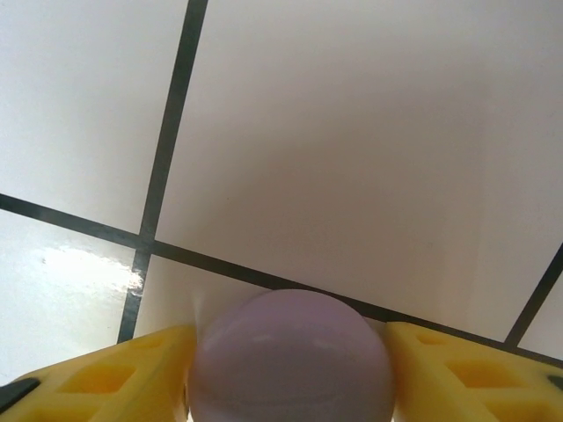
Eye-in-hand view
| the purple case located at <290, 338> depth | 74 mm |
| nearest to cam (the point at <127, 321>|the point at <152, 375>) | the point at <152, 375> |
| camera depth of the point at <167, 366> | 74 mm |
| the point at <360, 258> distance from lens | 87 mm |
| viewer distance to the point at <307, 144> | 79 mm |
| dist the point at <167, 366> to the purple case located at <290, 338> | 27 mm |
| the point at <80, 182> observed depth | 83 mm |
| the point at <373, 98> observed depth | 76 mm |
